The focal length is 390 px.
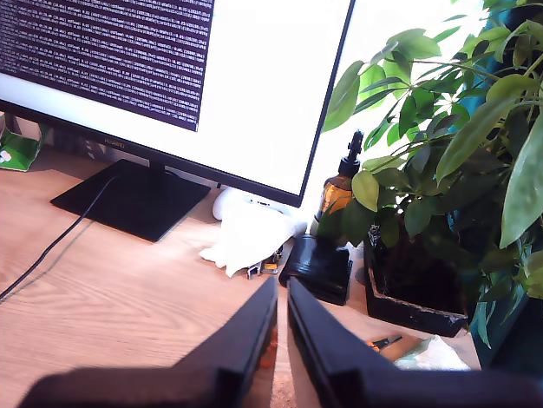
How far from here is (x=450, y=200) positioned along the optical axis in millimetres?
416

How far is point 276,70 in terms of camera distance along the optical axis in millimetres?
453

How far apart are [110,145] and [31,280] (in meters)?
0.207

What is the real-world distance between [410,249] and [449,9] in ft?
1.014

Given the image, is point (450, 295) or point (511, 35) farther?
point (450, 295)

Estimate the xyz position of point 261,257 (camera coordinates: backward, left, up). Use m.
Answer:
(-0.544, 0.014, -0.074)

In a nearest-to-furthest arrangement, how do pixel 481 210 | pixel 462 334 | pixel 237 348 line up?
pixel 237 348 → pixel 481 210 → pixel 462 334

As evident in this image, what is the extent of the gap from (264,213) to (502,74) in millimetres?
346

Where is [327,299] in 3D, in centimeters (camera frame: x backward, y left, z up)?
(-52.4, -7.4, -12.7)

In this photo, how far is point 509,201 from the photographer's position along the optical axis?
23.6cm

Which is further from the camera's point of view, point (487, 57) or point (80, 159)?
point (80, 159)

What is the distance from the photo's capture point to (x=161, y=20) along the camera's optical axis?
0.474 metres

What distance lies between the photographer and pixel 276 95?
464 millimetres

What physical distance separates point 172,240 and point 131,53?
0.260 meters

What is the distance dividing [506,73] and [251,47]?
0.992 feet

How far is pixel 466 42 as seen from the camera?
18.97 inches

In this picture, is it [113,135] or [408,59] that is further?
[113,135]

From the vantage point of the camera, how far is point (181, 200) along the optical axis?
670 mm

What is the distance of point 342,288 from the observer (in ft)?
1.720

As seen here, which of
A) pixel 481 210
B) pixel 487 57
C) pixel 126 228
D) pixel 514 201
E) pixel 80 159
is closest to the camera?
pixel 514 201

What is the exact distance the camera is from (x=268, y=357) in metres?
0.104

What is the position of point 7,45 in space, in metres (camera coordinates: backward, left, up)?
(-0.561, 0.373, 0.224)

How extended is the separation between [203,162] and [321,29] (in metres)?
0.222
